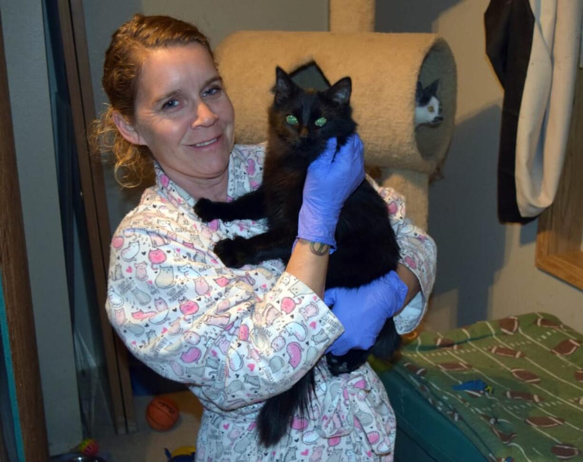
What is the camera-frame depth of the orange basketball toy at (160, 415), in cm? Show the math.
Edges: (162, 395), (162, 431)
Actual size parallel to the image plane: about 16.2 cm
Size in the image = 431 - 395 = 36 px
Focal length: about 600 px
Distance = focal length * actual size / size in the image = 600 * 16.2 / 36 = 270.0 cm
